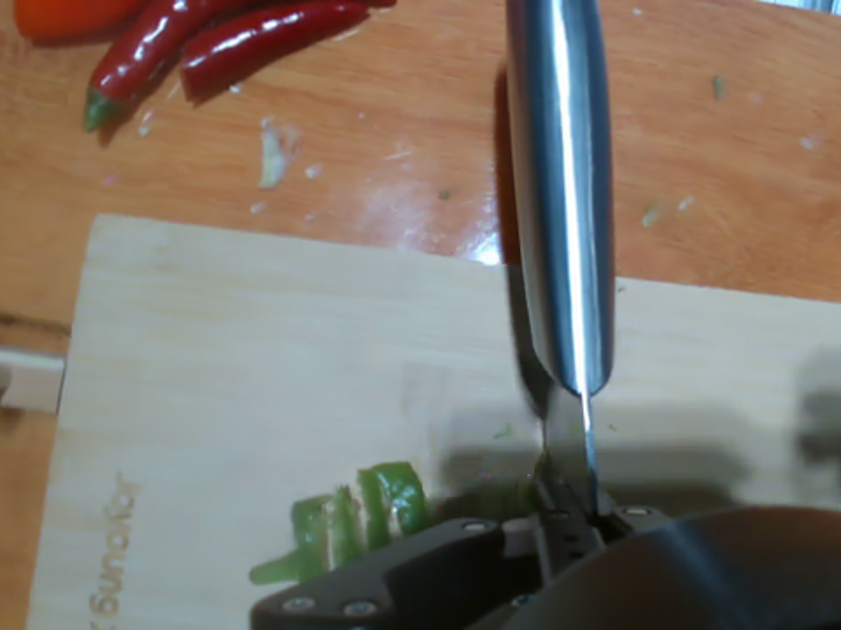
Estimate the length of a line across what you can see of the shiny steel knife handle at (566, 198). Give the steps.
True size: about 2.1 cm
Edges: (517, 201), (609, 196)
Apparent size = sqrt((609 - 517)^2 + (201 - 196)^2) = 92 px
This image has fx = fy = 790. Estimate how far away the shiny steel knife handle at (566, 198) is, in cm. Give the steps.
Depth = focal length * true size / apparent size = 790 * 2.1 / 92 = 18.0 cm
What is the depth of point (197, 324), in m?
0.262
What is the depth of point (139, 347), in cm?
26.2
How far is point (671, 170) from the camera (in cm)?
27.7
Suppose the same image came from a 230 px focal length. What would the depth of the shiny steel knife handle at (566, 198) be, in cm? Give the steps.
Depth = focal length * true size / apparent size = 230 * 2.1 / 92 = 5.2 cm
